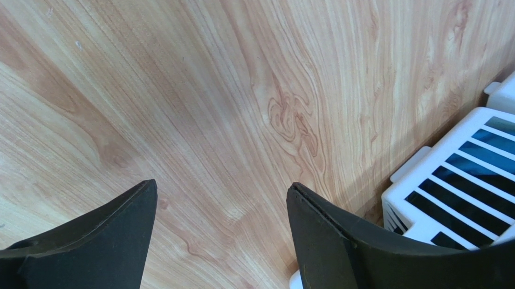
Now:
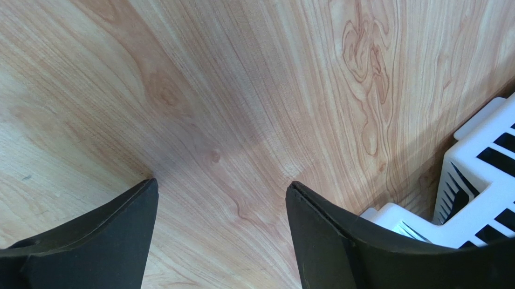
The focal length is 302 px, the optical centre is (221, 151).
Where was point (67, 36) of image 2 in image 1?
[38, 124]
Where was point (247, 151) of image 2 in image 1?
[192, 199]
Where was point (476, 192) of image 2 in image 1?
[406, 229]
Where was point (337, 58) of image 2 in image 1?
[265, 125]
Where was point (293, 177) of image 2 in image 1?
[238, 218]
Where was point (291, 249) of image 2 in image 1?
[243, 280]
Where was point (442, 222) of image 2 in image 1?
hidden
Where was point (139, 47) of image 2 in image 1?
[94, 128]
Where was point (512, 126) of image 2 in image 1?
[433, 173]
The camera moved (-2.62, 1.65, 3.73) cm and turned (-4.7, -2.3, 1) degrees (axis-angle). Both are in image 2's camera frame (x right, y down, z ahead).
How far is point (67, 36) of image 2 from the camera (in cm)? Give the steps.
Same point in image 1: (38, 124)
Lens distortion: small
With the camera's turn undone = (38, 124) rotated by (4.7, 2.3, -1) degrees = (52, 103)
Shift in y = 103 - 36 = 67 px
Pixels from centre = 103 - 151 = -48 px
Depth = (focal length · move down - pixels from centre · move ahead) / shift = (302 · 1.65 - (-48) · 3.73) / 67 = (498.3 - (-179.04)) / 67 = 677.34 / 67 = 10.1 cm
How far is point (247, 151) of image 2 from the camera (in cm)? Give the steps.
Same point in image 1: (192, 199)
Lens distortion: small
With the camera's turn undone = (192, 199) rotated by (4.7, 2.3, -1) degrees = (205, 174)
Shift in x = 205 - 247 = -42 px
Pixels from centre = 205 - 221 = -16 px
Depth = (focal length · move right - pixels from centre · move ahead) / shift = (302 · (-2.62) - (-16) · 3.73) / (-42) = (-791.24 - (-59.68)) / (-42) = -731.56 / (-42) = 17.4 cm
